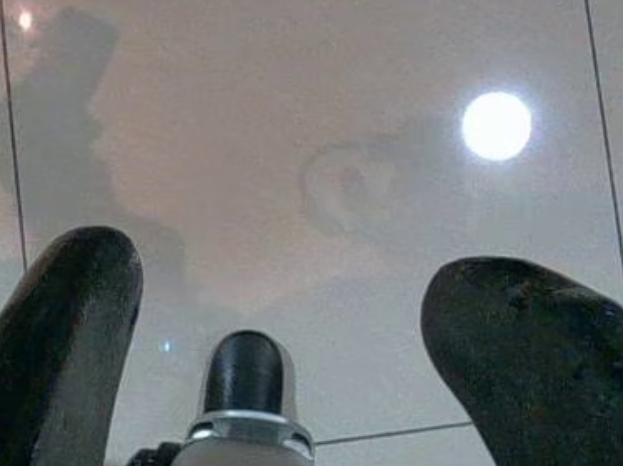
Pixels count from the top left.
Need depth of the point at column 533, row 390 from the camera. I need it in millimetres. Approximately 79 mm
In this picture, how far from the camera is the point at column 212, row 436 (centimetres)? Approximately 29.6 cm
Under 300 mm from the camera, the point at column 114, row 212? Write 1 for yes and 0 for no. 0
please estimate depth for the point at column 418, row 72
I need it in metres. Approximately 0.651 m
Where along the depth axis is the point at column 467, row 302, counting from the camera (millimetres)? Approximately 94 mm
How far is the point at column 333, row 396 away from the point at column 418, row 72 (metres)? Approximately 0.315 m
